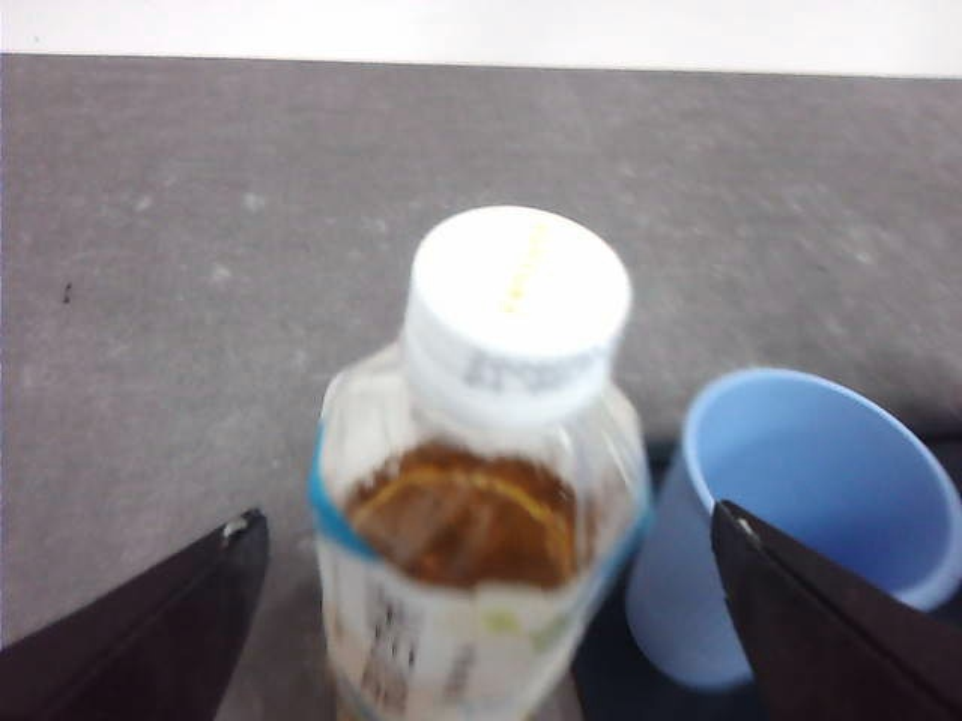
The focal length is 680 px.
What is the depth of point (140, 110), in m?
0.491
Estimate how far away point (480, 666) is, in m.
0.140
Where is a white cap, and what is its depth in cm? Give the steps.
Pixel: (519, 295)
Edge pixels: (499, 426), (533, 209)
Span in pixels = sqrt((533 - 499)^2 + (426 - 209)^2) = 220 px
True span: about 3.6 cm
Distance from the camera = focal length * true span / span in pixels = 680 * 3.6 / 220 = 11.1 cm
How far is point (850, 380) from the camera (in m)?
0.398
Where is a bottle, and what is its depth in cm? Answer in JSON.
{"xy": [481, 511], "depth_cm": 11.6}
